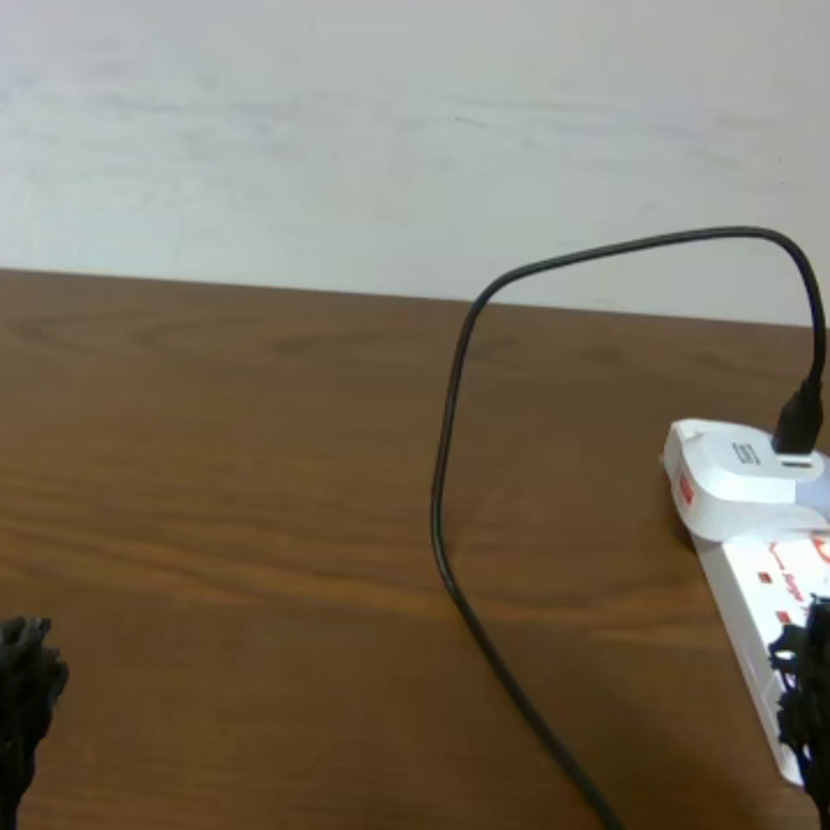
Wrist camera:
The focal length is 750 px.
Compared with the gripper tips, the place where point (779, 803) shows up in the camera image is lower.
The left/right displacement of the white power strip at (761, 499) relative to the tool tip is 0.153 m right.
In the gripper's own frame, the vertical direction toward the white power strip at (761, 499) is down.
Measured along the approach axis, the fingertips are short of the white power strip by 0.205 m.
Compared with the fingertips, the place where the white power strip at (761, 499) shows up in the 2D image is higher.
